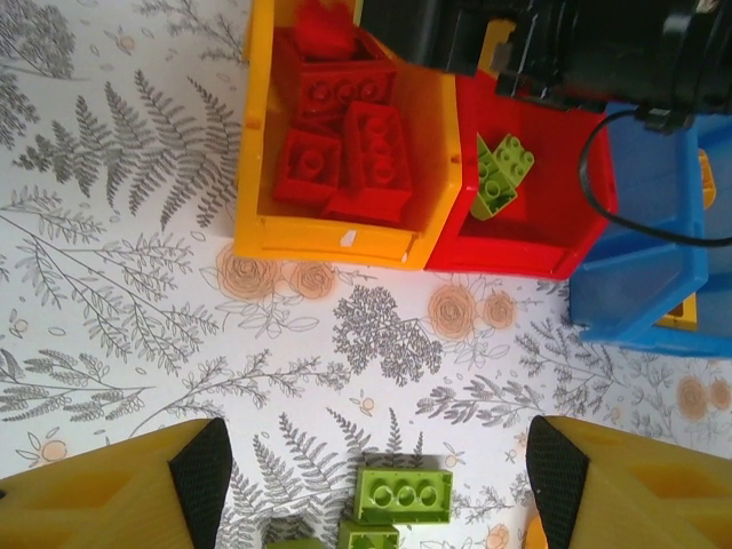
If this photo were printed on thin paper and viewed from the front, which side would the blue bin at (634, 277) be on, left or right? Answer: right
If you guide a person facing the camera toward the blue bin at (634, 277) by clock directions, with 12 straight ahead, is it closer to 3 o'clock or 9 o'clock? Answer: 9 o'clock
